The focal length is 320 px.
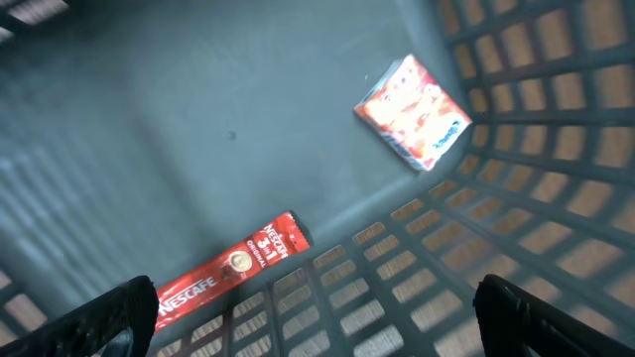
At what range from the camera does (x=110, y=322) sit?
0.246 feet

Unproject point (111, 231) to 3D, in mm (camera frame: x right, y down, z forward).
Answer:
(-157, 40, 241)

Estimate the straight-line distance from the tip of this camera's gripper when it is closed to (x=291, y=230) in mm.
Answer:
169

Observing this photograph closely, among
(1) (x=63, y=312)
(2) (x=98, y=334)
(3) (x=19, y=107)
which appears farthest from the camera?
(1) (x=63, y=312)

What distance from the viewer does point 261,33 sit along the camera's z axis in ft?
0.781

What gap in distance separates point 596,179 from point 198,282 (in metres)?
0.276

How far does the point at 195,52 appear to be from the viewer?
0.230 meters

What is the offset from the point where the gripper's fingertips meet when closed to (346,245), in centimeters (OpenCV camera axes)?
(2.3, 2.0, 16.6)

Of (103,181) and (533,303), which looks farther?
(103,181)

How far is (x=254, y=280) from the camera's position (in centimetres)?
26.6

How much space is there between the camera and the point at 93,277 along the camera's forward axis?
0.796ft

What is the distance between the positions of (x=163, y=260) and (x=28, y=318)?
9.2 cm

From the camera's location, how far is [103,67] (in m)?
0.220

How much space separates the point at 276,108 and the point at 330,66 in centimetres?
5.4

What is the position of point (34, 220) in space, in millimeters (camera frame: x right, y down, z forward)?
(-207, 30, 232)

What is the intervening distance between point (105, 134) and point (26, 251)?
106mm

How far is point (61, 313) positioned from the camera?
0.789 feet

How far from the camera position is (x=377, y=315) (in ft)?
0.610

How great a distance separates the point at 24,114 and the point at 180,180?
10.8 centimetres

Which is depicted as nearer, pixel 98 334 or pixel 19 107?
pixel 98 334

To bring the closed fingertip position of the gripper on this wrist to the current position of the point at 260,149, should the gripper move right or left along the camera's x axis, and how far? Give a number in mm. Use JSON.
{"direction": "left", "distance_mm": 45}

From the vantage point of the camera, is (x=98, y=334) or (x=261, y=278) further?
(x=261, y=278)

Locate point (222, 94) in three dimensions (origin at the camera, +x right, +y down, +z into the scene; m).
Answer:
(-0.072, -0.064, 0.242)

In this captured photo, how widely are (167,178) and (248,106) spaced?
83 mm

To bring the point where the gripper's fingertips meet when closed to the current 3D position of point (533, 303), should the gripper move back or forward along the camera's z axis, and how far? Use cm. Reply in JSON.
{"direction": "back", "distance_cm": 2.1}

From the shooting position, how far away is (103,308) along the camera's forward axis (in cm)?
7.3

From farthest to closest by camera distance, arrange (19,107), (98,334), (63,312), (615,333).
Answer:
(63,312) > (19,107) > (615,333) > (98,334)
